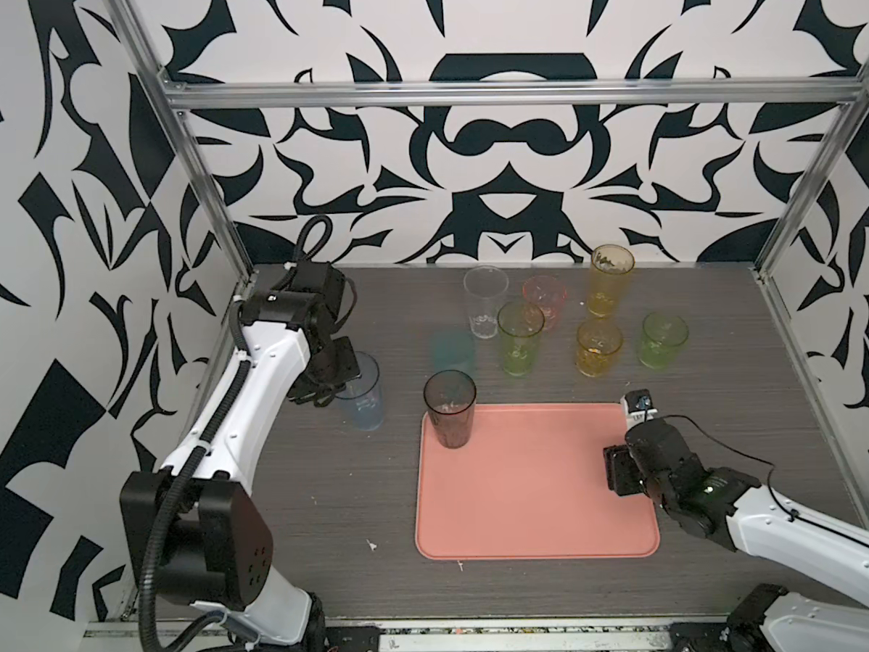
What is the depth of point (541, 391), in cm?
104.6
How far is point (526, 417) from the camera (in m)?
1.008
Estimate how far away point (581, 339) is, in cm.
100.9
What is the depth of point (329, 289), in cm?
68.9
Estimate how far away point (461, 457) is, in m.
0.945
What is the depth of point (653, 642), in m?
0.772
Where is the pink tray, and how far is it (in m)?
(529, 481), 0.936 m
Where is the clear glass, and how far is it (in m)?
(485, 297), 1.045 m
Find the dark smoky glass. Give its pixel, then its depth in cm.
(450, 397), 87.6 cm
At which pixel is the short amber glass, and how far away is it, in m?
(595, 336), 1.012 m
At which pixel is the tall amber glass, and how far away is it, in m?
(611, 268), 1.136 m
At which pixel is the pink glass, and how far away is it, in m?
(549, 302), 1.160 m
